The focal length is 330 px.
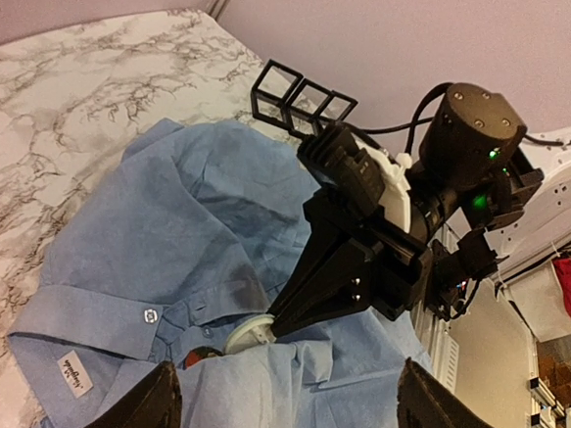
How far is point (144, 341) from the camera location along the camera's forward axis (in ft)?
0.771

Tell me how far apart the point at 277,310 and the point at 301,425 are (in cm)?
14.5

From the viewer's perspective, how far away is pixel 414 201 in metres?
0.233

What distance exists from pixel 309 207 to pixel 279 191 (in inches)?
5.77

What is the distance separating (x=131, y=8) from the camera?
496 mm

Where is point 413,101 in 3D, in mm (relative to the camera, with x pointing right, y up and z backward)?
(271, 238, -645)

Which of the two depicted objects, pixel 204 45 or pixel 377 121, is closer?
pixel 204 45

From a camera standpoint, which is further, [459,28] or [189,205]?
[459,28]

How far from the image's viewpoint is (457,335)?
21.45 inches

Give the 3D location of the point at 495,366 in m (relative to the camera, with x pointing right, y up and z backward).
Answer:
(0.448, -0.329, -0.568)

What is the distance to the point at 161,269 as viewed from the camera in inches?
10.12

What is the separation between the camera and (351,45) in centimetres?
64.3

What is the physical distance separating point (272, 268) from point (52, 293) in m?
0.218

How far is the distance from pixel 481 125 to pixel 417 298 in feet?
0.417

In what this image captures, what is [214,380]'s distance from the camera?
0.173m

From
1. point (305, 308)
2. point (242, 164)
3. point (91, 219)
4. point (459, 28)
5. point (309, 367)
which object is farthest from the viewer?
point (459, 28)

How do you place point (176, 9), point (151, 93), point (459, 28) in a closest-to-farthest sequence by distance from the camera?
1. point (151, 93)
2. point (459, 28)
3. point (176, 9)

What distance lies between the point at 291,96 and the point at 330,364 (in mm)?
462

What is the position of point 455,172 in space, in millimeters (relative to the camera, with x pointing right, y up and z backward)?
(119, 29, -212)

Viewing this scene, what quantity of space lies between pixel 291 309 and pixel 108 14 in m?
0.578

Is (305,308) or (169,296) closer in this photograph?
(305,308)

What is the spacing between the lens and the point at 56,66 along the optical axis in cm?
35.2

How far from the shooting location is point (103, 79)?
0.390 m
